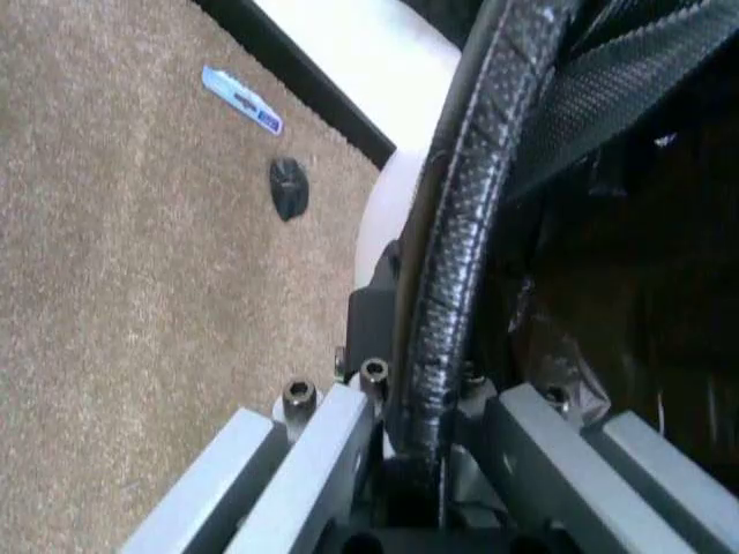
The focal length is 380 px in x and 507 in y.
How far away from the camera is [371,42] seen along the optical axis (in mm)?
450

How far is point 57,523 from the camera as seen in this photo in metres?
0.291

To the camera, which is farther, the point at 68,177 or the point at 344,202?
the point at 344,202

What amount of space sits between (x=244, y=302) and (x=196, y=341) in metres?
0.063

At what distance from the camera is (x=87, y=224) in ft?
1.071

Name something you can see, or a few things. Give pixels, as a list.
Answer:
- crinkled bag (611,290)
- cream bin (386,221)

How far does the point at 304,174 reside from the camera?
1.687 feet

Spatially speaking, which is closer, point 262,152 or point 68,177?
point 68,177

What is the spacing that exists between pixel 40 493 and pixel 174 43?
339mm

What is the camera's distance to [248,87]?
18.25 inches

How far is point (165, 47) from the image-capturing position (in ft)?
1.289

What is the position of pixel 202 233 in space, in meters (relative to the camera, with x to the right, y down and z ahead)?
(-0.181, -0.037, 0.404)

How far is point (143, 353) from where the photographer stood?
34.9 centimetres

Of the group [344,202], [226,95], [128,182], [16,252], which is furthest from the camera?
[344,202]

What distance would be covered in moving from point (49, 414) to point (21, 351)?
0.140 ft

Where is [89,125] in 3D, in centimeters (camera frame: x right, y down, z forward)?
(-25.5, -10.5, 33.6)

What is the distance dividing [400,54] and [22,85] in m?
0.370

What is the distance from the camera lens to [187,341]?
381mm
